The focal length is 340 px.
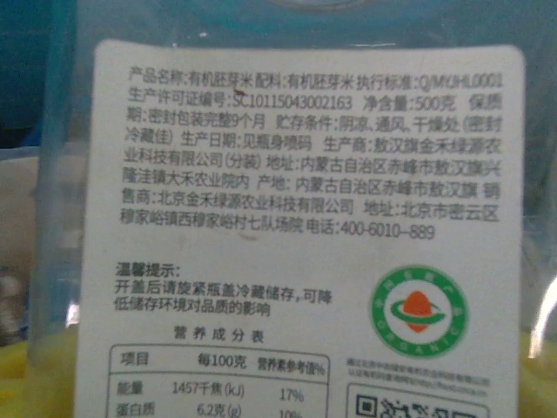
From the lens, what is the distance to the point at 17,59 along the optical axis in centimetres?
34.8

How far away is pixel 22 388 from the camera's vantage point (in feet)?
0.190

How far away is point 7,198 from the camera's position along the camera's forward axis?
0.910 ft

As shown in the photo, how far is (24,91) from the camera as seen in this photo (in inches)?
14.61

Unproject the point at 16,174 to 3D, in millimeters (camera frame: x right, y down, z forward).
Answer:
(-209, -27, 267)

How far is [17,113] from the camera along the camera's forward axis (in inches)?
15.12

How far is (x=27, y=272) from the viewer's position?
1.013 ft

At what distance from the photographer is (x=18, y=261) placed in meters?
0.309

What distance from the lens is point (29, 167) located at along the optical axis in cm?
26.8

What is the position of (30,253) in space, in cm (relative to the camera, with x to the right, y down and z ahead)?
(-23.7, 4.3, 32.0)

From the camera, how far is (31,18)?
329mm
